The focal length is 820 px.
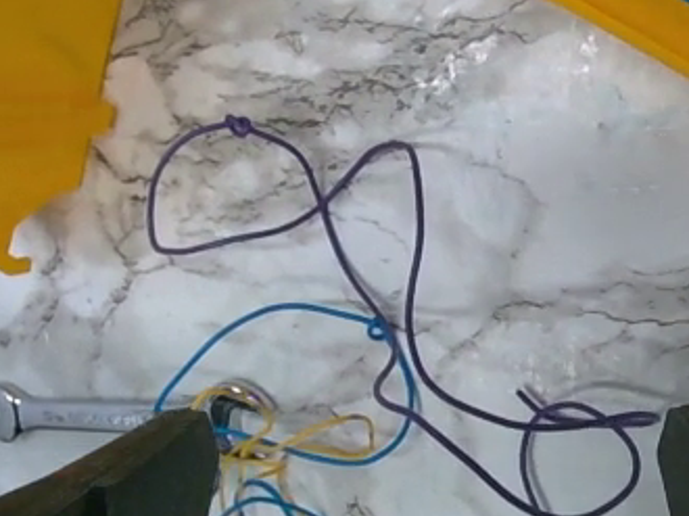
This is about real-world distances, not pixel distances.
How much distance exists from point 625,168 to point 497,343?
0.062m

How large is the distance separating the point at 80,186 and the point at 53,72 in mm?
55

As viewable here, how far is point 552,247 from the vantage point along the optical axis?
21.9cm

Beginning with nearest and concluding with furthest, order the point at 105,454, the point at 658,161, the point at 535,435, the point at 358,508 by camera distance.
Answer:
the point at 105,454
the point at 658,161
the point at 535,435
the point at 358,508

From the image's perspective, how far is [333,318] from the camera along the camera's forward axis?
0.861ft

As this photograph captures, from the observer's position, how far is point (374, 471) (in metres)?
0.264

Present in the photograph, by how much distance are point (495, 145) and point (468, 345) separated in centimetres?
5.9

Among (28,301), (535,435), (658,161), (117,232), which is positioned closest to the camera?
(658,161)

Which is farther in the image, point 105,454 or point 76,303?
point 76,303

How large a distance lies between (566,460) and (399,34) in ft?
0.425

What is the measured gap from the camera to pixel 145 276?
303 mm

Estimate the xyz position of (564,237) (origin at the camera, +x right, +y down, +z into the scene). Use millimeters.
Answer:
(59, -6, 216)

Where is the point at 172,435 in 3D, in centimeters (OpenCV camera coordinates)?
(-2.6, 2.8, 13.0)

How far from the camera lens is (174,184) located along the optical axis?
288 millimetres

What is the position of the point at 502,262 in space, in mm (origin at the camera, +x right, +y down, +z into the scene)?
(44, 1, 228)

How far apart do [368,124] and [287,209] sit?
0.132ft

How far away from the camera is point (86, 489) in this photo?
0.105 m

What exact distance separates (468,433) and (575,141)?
92mm

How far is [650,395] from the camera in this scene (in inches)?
8.27

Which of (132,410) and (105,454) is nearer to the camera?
(105,454)

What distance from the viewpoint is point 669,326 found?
20.4cm

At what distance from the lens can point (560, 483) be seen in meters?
0.229
